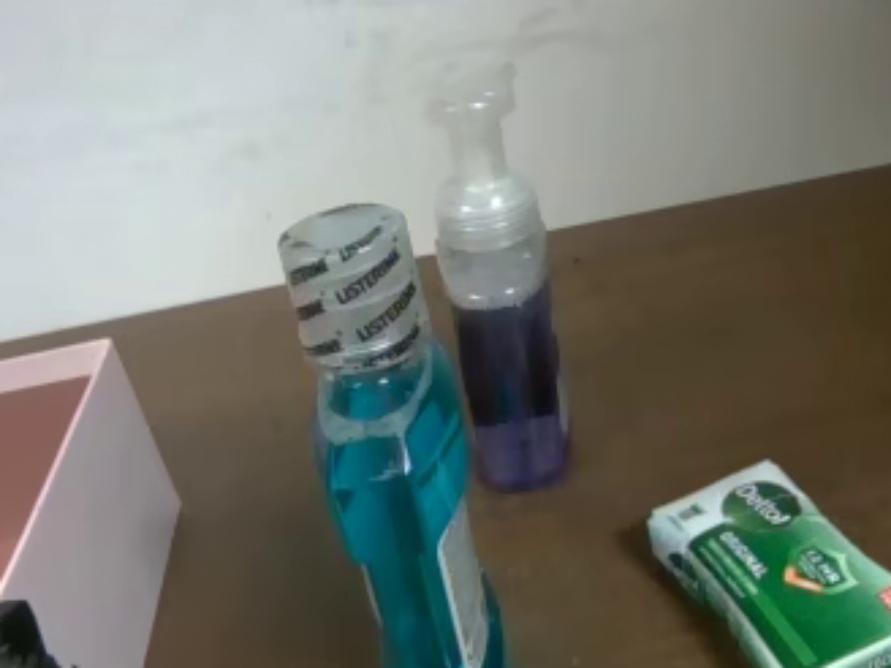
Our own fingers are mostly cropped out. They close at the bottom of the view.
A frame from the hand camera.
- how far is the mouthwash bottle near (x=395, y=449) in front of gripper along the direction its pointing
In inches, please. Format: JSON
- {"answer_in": 4.3}
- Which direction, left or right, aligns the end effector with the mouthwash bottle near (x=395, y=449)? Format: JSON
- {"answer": "left"}
